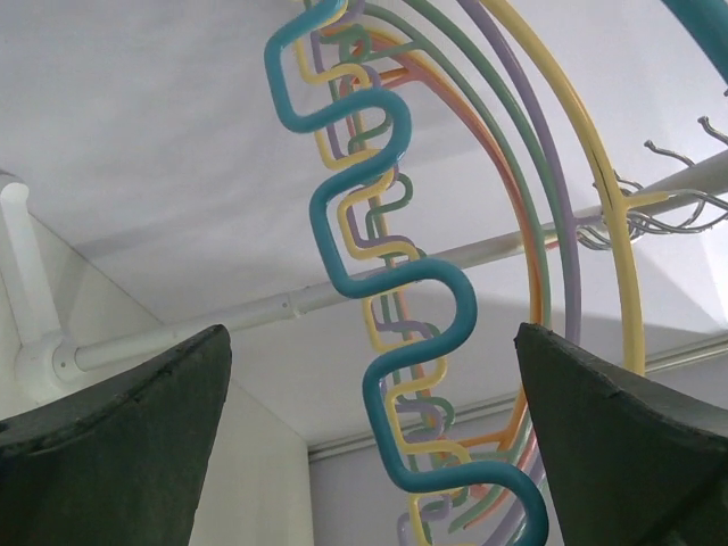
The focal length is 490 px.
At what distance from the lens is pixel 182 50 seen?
40.9 cm

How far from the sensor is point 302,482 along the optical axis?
986 mm

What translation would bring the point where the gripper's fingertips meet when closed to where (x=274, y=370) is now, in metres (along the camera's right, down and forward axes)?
(-0.153, 0.146, 0.680)

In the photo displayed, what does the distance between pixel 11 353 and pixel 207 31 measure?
33.2cm

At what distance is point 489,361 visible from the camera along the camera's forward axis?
0.913 m

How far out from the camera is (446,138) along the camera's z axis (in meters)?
0.511

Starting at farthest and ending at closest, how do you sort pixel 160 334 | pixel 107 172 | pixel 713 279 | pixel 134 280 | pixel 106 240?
pixel 713 279 → pixel 134 280 → pixel 106 240 → pixel 107 172 → pixel 160 334

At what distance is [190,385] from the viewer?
0.118m

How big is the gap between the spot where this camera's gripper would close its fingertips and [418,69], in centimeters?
30.9

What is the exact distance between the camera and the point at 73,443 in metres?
0.073

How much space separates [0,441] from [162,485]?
4.3 cm

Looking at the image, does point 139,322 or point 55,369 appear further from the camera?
point 139,322

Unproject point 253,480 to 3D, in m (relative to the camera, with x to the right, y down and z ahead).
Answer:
(-0.180, 0.338, 0.797)

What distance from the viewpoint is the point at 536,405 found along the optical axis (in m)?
0.130

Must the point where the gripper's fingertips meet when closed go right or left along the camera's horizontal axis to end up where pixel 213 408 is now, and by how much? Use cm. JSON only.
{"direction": "left", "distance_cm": 4.4}

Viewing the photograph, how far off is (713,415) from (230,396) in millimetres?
803

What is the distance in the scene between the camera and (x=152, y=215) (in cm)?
53.8

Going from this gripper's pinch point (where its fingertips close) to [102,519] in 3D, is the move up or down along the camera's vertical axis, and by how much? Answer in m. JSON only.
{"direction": "down", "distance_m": 0.022}

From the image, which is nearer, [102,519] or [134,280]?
[102,519]

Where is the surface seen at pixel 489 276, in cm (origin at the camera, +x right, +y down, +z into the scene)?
(18.4, 0.6, 71.0)

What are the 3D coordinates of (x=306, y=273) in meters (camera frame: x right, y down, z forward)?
(-0.076, 0.001, 0.650)

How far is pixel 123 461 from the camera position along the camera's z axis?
0.088m

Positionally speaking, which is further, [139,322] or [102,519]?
[139,322]

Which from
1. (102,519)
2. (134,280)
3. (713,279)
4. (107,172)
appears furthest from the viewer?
(713,279)

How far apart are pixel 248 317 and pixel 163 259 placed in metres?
0.218

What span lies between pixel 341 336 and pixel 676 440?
720mm

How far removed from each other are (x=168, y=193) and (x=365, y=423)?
70.5 centimetres
